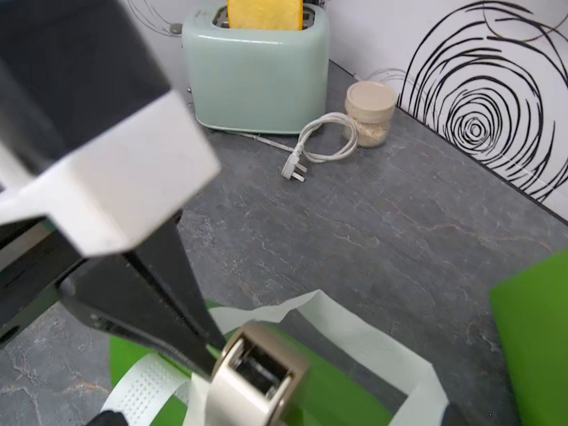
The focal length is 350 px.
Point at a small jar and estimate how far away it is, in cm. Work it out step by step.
Location: (372, 98)
Edge pixels: (345, 109), (390, 119)
Size in pixels = √((390 − 345)² + (119 − 109)²) = 46 px
Real size ≈ 7.2 cm
Depth = focal length × real size / size in pixels = 350 × 7.2 / 46 = 54.8 cm
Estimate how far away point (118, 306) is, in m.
0.129
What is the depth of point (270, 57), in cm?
50.8
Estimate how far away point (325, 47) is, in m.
0.514
